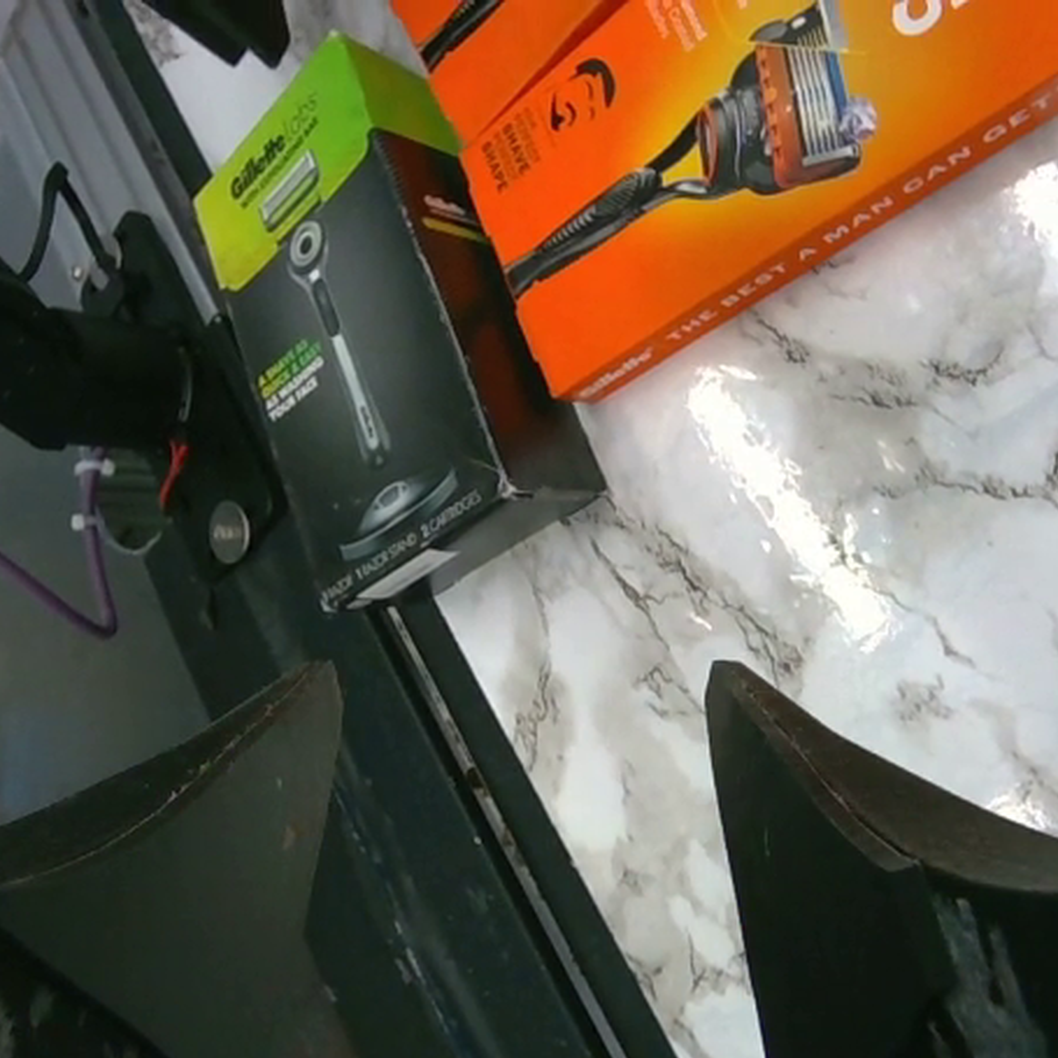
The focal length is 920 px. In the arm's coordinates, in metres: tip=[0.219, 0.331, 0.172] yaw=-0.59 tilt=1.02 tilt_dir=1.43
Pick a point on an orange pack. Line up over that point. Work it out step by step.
Orange pack: at (715, 145)
Spot straight below the gripper: (834, 627)
Gap right in the image ≈ -0.024 m
Gap up in the image ≈ 0.143 m
Image right, in the arm's axes = (cos(yaw), sin(yaw)) = (cos(-0.59), sin(-0.59)) = (0.831, -0.556)
Image up, in the arm's axes = (-sin(yaw), cos(yaw)) = (0.556, 0.831)
Move = gap right × image right + gap up × image up = -0.024 × (0.831, -0.556) + 0.143 × (0.556, 0.831) = (0.060, 0.132) m
Target = tip + move = (0.219, 0.331) + (0.060, 0.132) = (0.279, 0.463) m
Distance to move = √(0.060² + 0.132²) = 0.145 m
Lined up already (within 0.02 m)? 0.145 ≥ 0.02, so no
